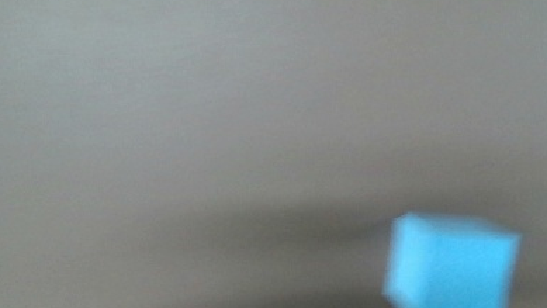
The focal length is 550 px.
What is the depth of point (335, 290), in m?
0.417
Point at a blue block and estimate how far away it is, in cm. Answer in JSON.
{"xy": [450, 267], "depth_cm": 35.2}
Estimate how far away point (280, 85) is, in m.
0.383
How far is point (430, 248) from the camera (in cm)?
35.3
